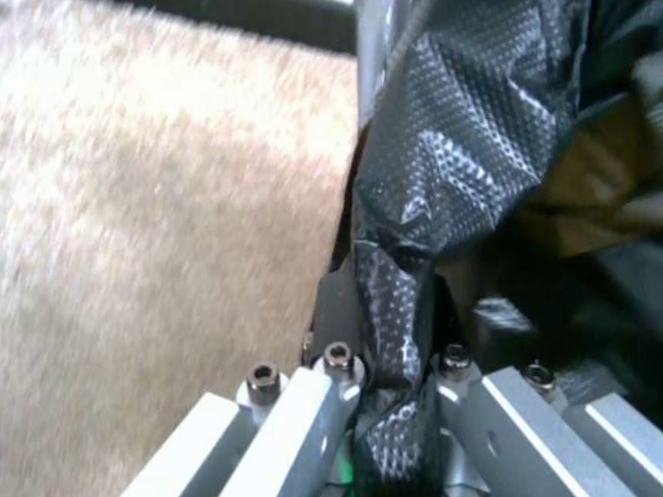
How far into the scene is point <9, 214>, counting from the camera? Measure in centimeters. 29.5 cm
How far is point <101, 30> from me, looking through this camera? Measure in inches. 14.7 in
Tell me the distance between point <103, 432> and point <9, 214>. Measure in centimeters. 14.7 cm
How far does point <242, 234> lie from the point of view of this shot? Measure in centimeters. 35.3 cm
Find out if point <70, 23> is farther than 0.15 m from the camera yes
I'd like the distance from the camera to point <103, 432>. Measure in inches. 10.6 in
